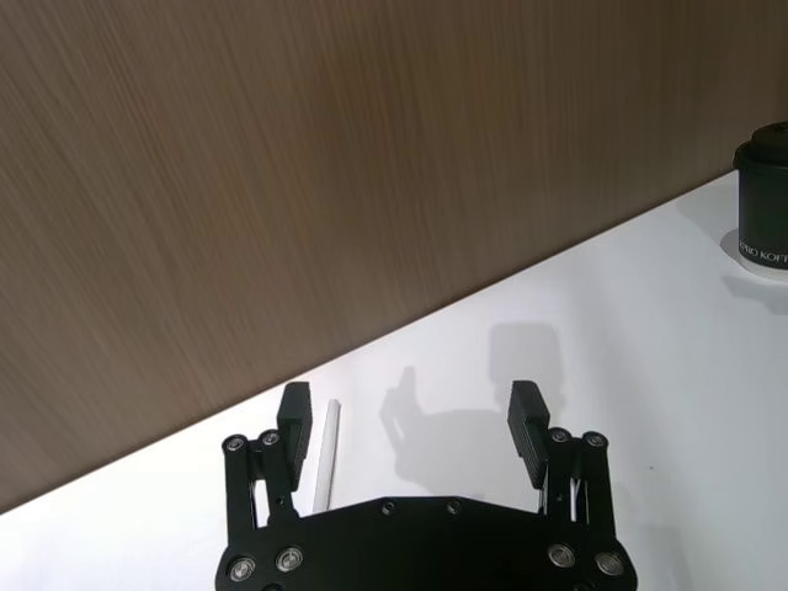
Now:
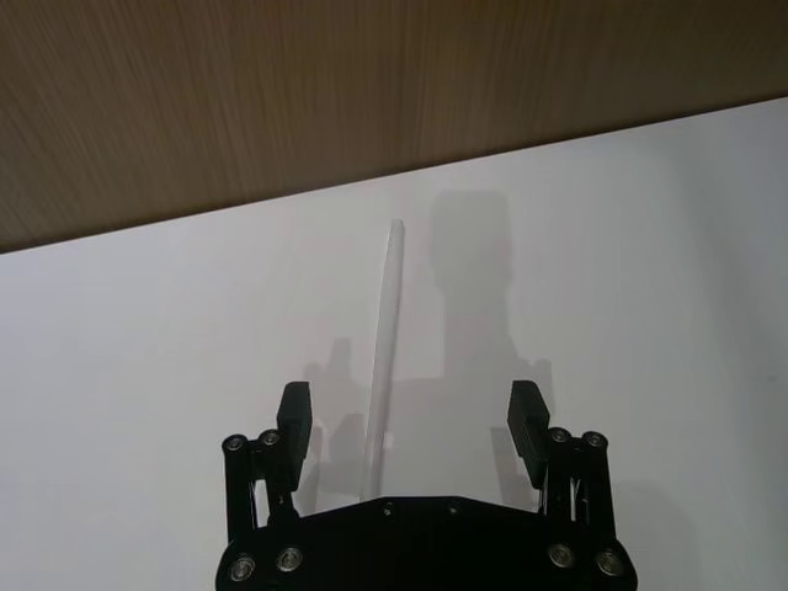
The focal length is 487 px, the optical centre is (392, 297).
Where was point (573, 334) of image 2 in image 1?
[461, 472]
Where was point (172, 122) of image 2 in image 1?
[145, 367]
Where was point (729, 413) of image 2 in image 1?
hidden
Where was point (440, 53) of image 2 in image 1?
[341, 265]
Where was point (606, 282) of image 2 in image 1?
[491, 419]
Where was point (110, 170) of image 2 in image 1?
[102, 414]
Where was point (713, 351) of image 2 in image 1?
hidden
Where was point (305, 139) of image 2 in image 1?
[252, 352]
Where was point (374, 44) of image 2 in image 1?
[287, 274]
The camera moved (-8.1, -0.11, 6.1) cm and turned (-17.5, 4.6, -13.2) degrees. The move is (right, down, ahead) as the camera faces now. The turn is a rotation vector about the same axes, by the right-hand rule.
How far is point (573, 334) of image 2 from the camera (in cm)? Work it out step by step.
Match in image 1: (461, 472)
Lens distortion: small
Corrected for the turn = (461, 472) rotated by (17.5, -4.6, 13.2) degrees = (396, 323)
Shift in x = 396 − 573 = -177 px
Pixels from centre = 396 − 392 = 4 px
Depth = (focal length × move right − pixels from centre × move ahead) / shift = (487 × (-8.1) − 4 × 6.1) / (-177) = (-3944.7 − 24.4) / (-177) = -3969.1 / (-177) = 22.4 cm
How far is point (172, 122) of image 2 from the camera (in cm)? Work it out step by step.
Match in image 1: (145, 367)
Lens distortion: small
Corrected for the turn = (145, 367) rotated by (17.5, -4.6, 13.2) degrees = (95, 151)
Shift in x = 95 − 172 = -77 px
Pixels from centre = 95 − 392 = -297 px
Depth = (focal length × move right − pixels from centre × move ahead) / shift = (487 × (-8.1) − (-297) × 6.1) / (-77) = (-3944.7 − (-1811.7)) / (-77) = -2133 / (-77) = 27.7 cm
